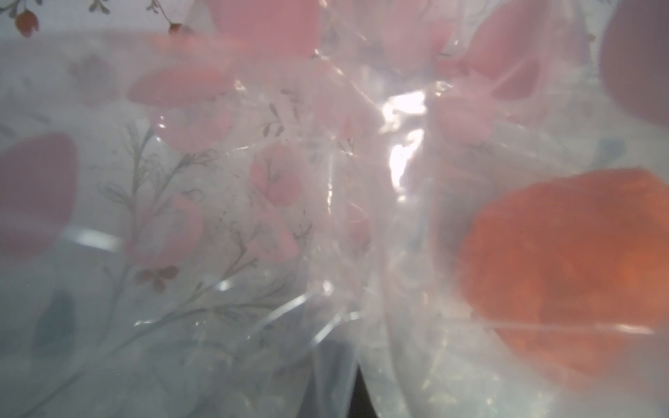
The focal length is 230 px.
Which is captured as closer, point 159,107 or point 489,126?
point 159,107

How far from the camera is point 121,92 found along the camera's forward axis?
0.10 m

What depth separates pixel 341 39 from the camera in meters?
0.12

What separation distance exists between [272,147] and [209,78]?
1.55 inches

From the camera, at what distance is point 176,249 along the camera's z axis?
9.3 centimetres

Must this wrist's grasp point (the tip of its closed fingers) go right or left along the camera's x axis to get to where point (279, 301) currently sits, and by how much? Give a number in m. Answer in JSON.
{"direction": "left", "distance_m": 0.023}

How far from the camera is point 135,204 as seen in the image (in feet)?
0.30

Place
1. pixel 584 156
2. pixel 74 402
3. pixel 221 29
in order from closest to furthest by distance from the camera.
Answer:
pixel 74 402, pixel 221 29, pixel 584 156

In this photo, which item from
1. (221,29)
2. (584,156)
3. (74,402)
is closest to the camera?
(74,402)

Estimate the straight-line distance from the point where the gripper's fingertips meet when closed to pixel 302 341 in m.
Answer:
0.01

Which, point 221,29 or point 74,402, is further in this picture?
point 221,29

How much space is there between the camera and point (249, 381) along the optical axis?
92 mm

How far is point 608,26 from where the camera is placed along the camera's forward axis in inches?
5.92

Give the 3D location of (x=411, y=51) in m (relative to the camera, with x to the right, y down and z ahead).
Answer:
(0.039, -0.075, 0.119)

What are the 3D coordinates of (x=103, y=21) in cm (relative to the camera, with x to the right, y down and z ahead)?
(-9.7, -7.4, 9.9)

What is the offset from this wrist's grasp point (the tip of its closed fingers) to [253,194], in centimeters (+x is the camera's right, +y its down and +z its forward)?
(-3.5, -5.6, 0.6)

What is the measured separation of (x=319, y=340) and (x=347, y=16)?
143 millimetres

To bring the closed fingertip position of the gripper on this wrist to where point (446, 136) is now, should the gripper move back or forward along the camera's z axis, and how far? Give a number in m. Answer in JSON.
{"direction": "forward", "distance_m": 0.021}

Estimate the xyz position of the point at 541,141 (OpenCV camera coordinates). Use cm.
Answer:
(11.0, -3.3, 12.5)

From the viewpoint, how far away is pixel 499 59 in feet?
0.42

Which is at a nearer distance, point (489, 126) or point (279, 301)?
point (279, 301)

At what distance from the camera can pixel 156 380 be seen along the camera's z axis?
8.7cm

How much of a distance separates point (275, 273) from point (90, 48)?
116mm

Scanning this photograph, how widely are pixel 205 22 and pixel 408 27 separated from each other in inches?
3.84

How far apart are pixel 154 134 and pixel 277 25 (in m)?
0.07

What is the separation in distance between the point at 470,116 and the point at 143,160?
0.15m

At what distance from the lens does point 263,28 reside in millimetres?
110
